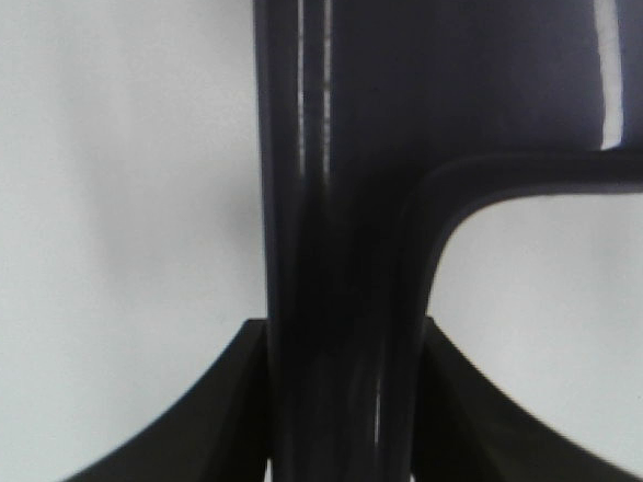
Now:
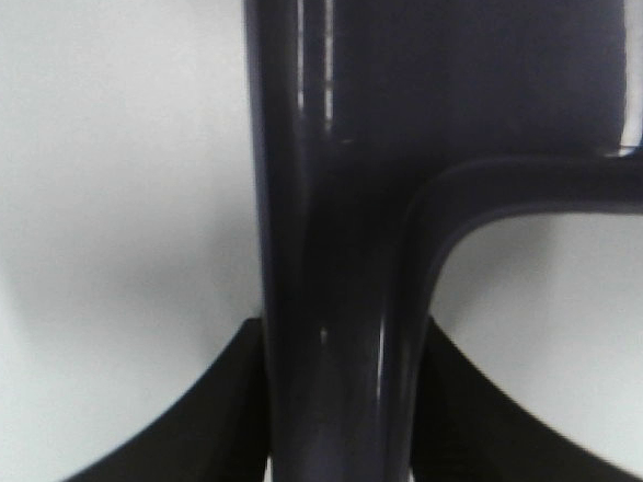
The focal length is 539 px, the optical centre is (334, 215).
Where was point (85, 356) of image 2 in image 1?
[175, 296]
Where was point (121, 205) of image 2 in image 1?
[212, 183]
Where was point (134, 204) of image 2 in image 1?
[221, 182]
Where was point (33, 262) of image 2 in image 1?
[147, 225]
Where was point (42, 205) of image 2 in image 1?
[159, 184]
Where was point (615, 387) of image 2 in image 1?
[537, 309]
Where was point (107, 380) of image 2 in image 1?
[188, 315]
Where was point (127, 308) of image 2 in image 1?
[209, 258]
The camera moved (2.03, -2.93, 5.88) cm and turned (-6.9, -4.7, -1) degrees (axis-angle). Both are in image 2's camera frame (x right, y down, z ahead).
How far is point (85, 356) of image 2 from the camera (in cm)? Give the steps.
Same point in image 1: (175, 296)
Lens distortion: small
Corrected for the turn = (175, 296) rotated by (6.9, 4.7, 1) degrees = (223, 227)
Parallax in x = 223 - 85 = 138 px
Pixels from centre = 223 - 334 = -111 px
Depth = (focal length * move right - pixels from centre * move ahead) / parallax = (539 * 2.03 - (-111) * 5.88) / 138 = (1094.17 - (-652.68)) / 138 = 1746.85 / 138 = 12.7 cm
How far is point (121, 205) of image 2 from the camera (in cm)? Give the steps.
Same point in image 1: (212, 183)
Lens distortion: small
Corrected for the turn = (212, 183) rotated by (6.9, 4.7, 1) degrees = (257, 116)
Parallax in x = 257 - 121 = 136 px
Pixels from centre = 257 - 334 = -77 px
Depth = (focal length * move right - pixels from centre * move ahead) / parallax = (539 * 2.03 - (-77) * 5.88) / 136 = (1094.17 - (-452.76)) / 136 = 1546.93 / 136 = 11.4 cm
